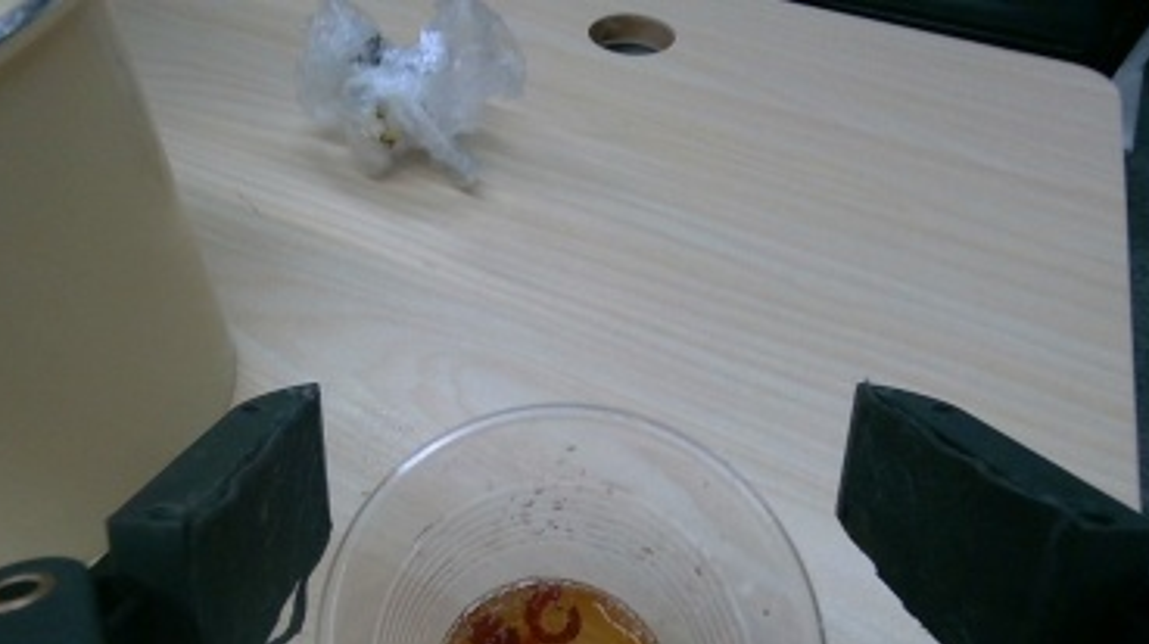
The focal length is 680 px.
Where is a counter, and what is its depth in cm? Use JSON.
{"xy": [829, 250], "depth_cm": 27.9}
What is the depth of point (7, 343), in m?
0.144
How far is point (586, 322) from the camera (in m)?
0.254
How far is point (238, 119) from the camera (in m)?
0.332
